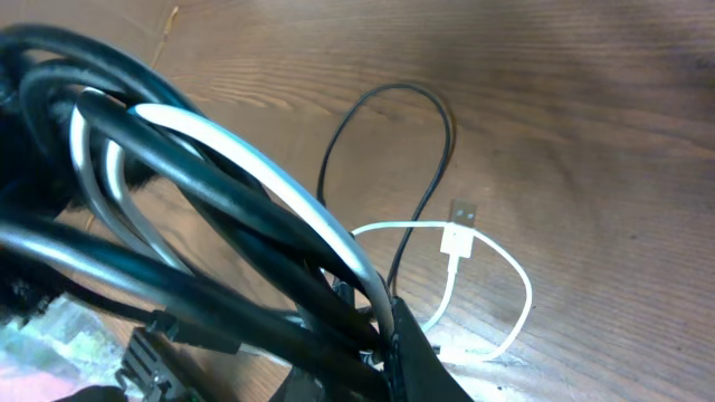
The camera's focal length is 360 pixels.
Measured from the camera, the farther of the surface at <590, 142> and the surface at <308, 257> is the surface at <590, 142>.
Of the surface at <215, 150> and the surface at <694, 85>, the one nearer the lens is the surface at <215, 150>.
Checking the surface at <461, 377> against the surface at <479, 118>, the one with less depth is the surface at <461, 377>.
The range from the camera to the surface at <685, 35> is 269 mm.
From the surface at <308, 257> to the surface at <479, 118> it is 311 mm.
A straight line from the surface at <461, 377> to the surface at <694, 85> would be 280 mm long.
